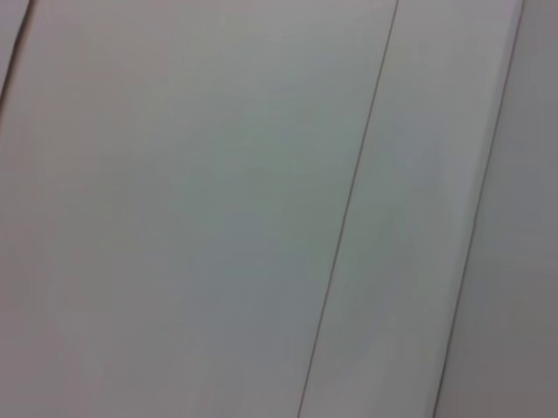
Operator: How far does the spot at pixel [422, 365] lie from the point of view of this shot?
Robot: The camera is 33 in from the spot at pixel [422, 365].
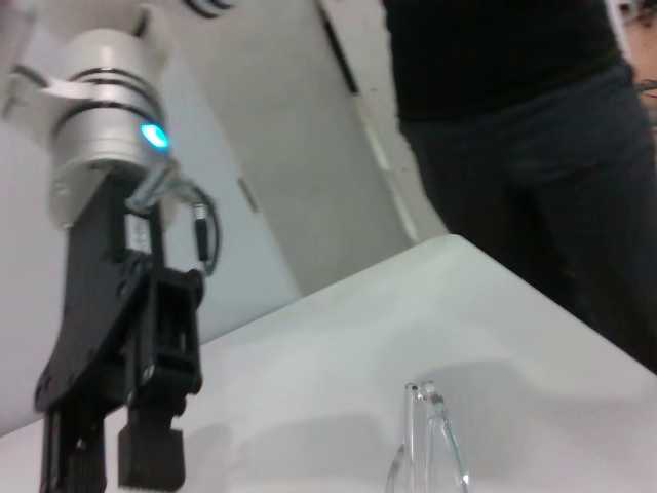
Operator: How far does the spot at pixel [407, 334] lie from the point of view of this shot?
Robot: The camera is 22 in from the spot at pixel [407, 334].
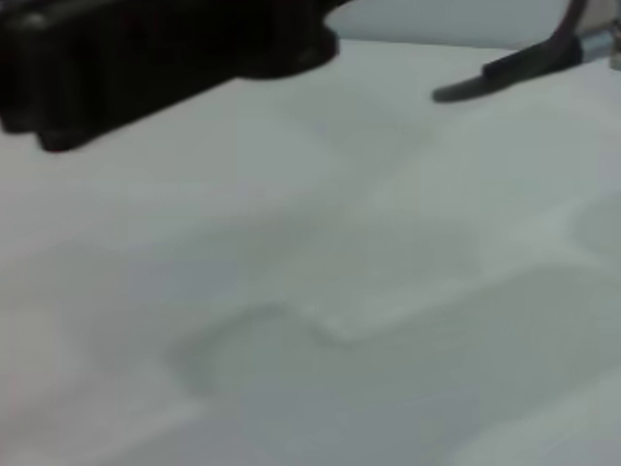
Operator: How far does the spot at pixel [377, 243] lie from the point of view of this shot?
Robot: The camera is 17 in from the spot at pixel [377, 243].
